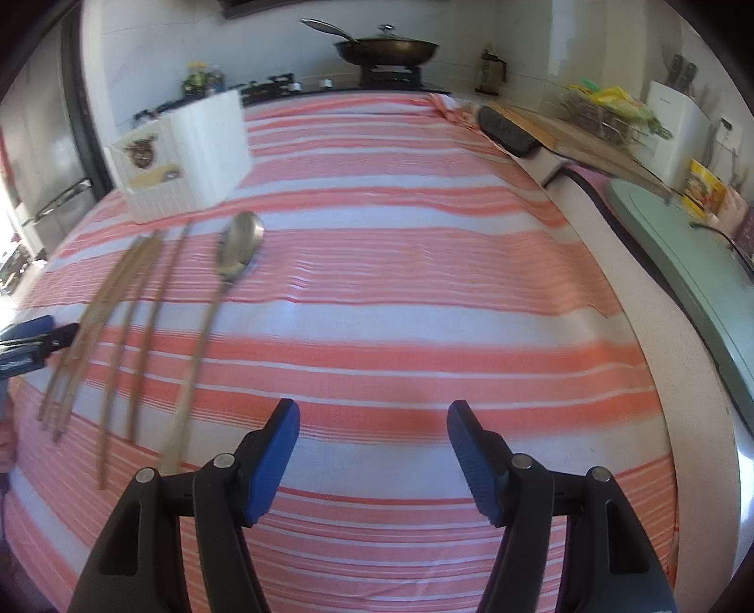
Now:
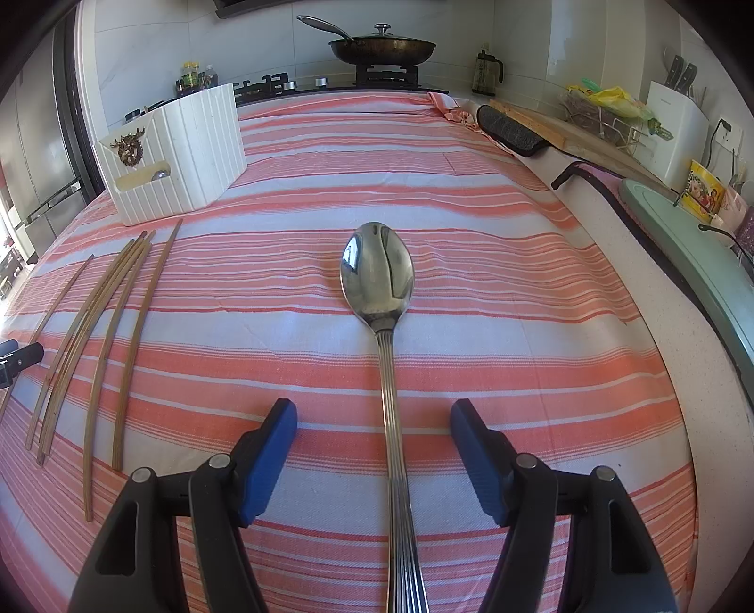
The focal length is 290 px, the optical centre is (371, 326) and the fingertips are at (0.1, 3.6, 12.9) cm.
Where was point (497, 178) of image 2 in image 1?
[489, 178]
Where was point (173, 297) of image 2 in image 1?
[185, 289]
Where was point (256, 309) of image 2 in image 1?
[260, 300]
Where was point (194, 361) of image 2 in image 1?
[205, 346]
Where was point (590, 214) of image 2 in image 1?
[577, 213]
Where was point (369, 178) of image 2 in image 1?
[368, 179]
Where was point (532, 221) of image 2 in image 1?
[519, 220]
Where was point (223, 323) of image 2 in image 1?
[231, 312]
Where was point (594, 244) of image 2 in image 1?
[580, 242]
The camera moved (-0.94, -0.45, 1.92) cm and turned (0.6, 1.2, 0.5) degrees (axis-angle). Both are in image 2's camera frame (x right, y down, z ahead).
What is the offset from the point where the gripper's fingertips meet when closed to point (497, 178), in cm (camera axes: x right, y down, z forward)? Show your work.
Match in image 1: (489, 178)
Lens distortion: too large to triangulate
Estimated depth ≈ 25.3 cm
Right of the camera ≈ 13.1 cm
Down from the camera ≈ -15.4 cm
From the fingertips = (right, down, depth) − fingertips = (13.1, -15.4, 25.3) − (0.1, 3.6, 12.9) = (13.0, -19.0, 12.4) cm
Between the fingers? no
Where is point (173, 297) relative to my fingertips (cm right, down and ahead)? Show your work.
Match in image 1: (185, 289)
Lens distortion: too large to triangulate
Estimated depth ≈ 16.6 cm
Right of the camera ≈ -13.7 cm
Down from the camera ≈ -2.0 cm
From the fingertips = (right, down, depth) − fingertips = (-13.7, -2.0, 16.6) − (0.1, 3.6, 12.9) = (-13.8, -5.6, 3.7) cm
Between the fingers? no
